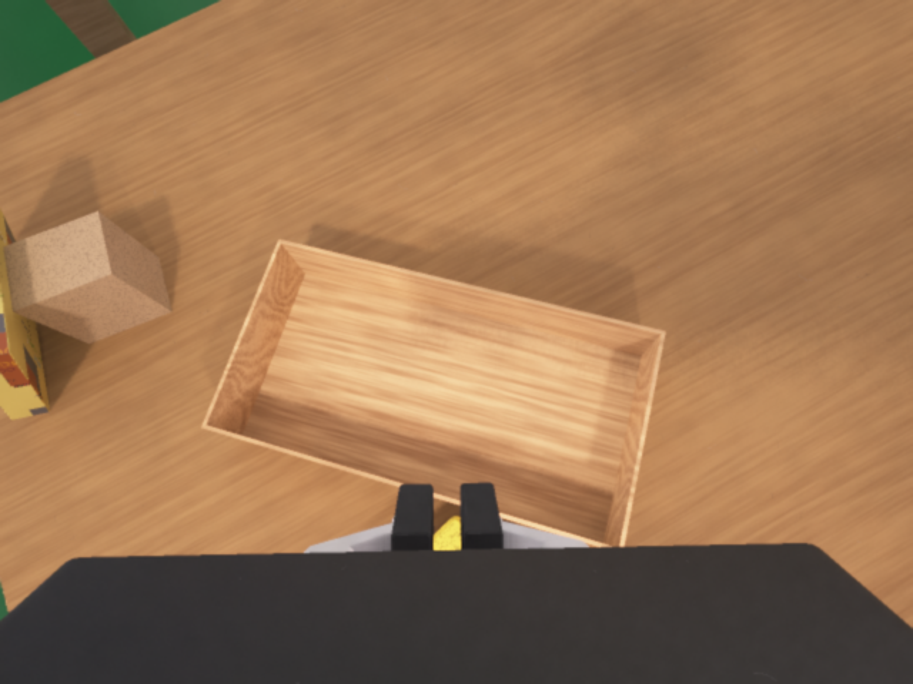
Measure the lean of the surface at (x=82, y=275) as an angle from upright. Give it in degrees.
89
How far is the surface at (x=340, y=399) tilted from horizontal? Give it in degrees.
0
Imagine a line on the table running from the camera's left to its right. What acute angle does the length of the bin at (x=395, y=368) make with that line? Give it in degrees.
16
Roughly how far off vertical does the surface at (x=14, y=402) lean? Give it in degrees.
0
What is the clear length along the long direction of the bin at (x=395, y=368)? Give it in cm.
22.0
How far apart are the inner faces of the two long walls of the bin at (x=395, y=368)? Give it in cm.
11.1
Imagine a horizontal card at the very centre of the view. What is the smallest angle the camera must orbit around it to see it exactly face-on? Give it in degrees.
18
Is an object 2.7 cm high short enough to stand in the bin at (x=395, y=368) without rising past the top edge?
Yes
